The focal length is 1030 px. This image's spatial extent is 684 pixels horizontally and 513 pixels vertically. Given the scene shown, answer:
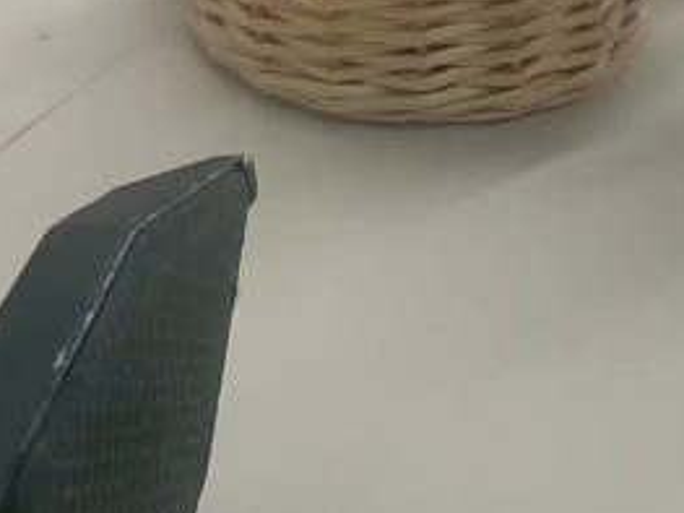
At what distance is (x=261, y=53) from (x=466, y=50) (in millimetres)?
76

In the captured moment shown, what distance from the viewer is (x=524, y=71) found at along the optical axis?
13.92 inches

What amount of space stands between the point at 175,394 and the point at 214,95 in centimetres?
32.0

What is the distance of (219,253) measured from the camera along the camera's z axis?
0.307 ft

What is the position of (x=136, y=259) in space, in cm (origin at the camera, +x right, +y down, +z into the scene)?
(-1.5, 0.0, 7.7)

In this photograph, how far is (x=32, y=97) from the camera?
0.401 metres

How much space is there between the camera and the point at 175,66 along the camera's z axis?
41.1cm

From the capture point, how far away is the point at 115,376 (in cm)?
7.3

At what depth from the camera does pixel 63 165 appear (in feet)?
1.210

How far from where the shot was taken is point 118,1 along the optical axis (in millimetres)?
458

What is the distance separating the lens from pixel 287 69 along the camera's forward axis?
0.368 metres

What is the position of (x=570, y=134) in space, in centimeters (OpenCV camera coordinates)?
(8.2, -4.4, 36.1)

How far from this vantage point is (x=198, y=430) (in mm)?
89

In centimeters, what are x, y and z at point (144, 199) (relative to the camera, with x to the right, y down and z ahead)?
(-1.6, -0.5, 8.5)
